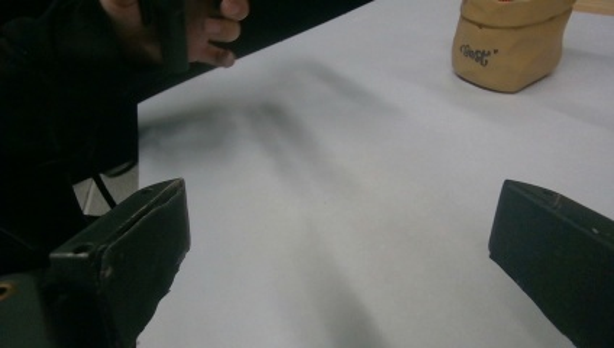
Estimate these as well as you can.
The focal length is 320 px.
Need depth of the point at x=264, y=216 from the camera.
about 24.1 cm
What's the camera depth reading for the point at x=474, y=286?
about 16.4 cm
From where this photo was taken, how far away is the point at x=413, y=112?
about 28.7 cm
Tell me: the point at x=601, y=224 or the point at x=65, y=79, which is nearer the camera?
the point at x=601, y=224
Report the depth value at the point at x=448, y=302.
about 16.2 cm
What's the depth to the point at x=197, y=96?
about 45.0 cm
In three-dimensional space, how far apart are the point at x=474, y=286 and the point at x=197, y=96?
about 41.2 cm
